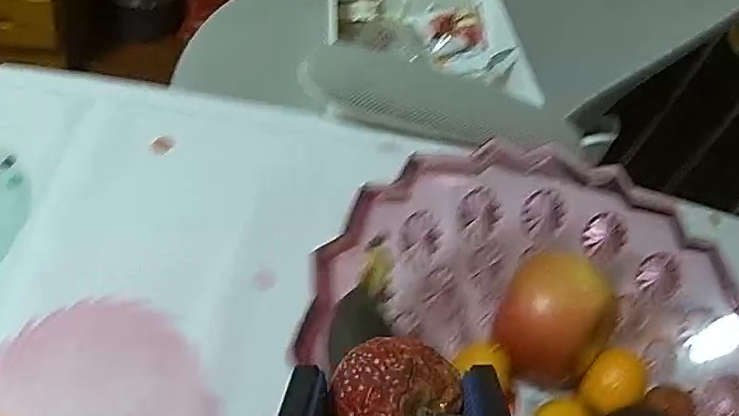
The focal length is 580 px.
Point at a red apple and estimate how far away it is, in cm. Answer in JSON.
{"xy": [556, 315], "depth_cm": 26.4}
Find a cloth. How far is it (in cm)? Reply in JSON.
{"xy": [94, 273], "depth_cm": 27.6}
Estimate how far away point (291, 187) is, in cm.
34.6
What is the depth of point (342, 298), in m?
0.23
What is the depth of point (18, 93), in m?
0.33
